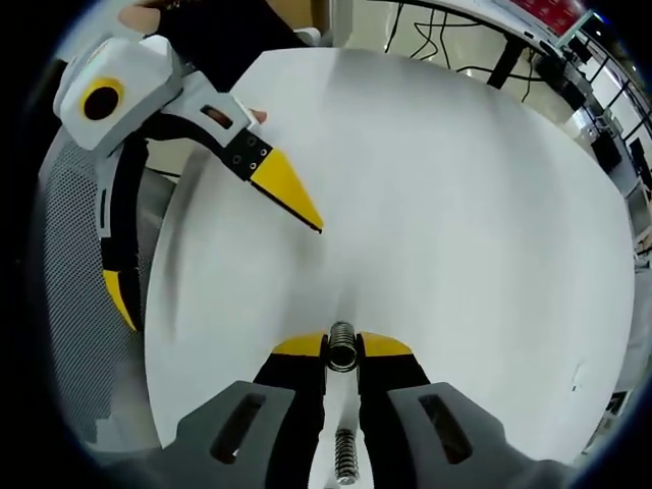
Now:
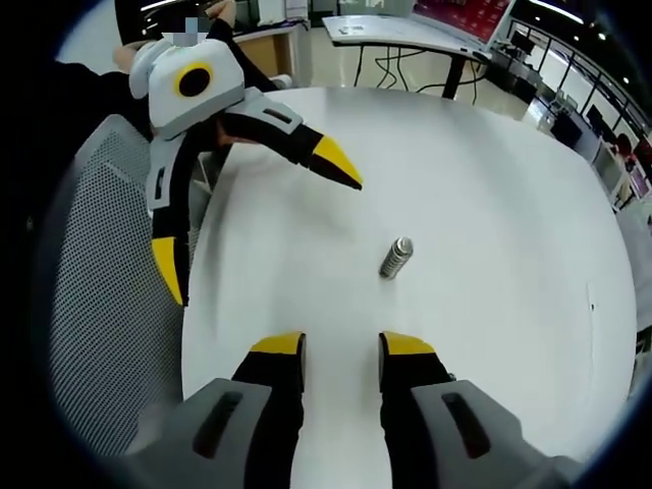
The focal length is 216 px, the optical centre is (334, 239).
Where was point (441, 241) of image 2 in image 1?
[428, 302]
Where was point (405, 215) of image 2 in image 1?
[392, 257]
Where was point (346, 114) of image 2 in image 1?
[356, 88]
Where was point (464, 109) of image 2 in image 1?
[508, 103]
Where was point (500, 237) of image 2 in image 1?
[507, 303]
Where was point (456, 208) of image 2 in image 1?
[466, 255]
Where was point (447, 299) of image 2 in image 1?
hidden
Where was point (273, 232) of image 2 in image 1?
[227, 252]
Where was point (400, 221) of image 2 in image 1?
[382, 265]
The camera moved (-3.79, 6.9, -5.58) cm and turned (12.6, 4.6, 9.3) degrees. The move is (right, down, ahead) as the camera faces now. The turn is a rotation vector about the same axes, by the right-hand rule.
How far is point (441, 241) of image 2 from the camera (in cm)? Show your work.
Match in image 1: (428, 302)
Lens distortion: too large to triangulate
Estimated depth ≈ 20.3 cm
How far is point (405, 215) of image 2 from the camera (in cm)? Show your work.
Match in image 1: (392, 257)
Lens distortion: small
Corrected for the turn = (392, 257) rotated by (-12.6, -4.6, -9.3) degrees = (382, 297)
Disparity in y = 297 - 215 = 82 px
Pixels from centre = 297 - 239 = 58 px
Depth = (focal length × move down - pixels from centre × move ahead) / disparity = (216 × 6.9 - 58 × (-5.58)) / 82 = (1490.4 - (-323.64)) / 82 = 1814.04 / 82 = 22.1 cm
